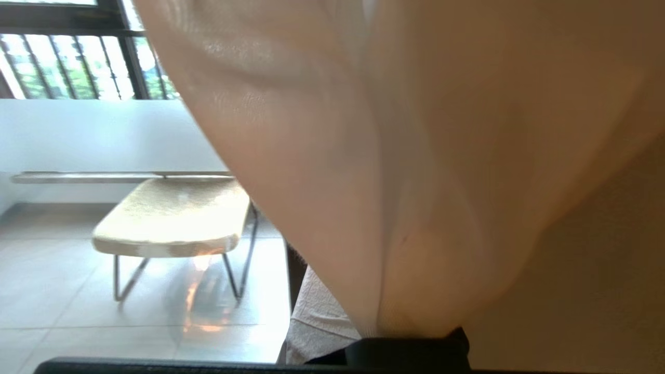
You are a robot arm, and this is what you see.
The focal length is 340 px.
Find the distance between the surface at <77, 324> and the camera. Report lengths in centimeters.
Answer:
134.4 centimeters
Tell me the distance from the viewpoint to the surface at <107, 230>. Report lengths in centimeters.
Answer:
118.7 centimeters
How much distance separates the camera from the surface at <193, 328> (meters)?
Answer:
1.309 meters
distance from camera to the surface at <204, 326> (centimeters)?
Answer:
130.9 centimeters
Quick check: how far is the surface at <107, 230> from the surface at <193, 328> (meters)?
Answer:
0.493 meters
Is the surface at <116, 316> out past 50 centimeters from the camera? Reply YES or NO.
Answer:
YES
